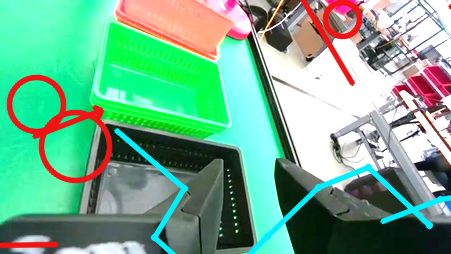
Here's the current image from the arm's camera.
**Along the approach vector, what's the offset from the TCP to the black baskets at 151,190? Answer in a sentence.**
The approach-axis offset between the TCP and the black baskets at 151,190 is 111 millimeters.

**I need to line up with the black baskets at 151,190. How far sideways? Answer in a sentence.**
To line the gripper up with the black baskets at 151,190, it needs to move 92 millimeters left.

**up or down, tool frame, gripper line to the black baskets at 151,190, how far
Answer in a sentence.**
The end-effector-frame vertical offset from the gripper line to the black baskets at 151,190 comes out to 95 millimeters down.

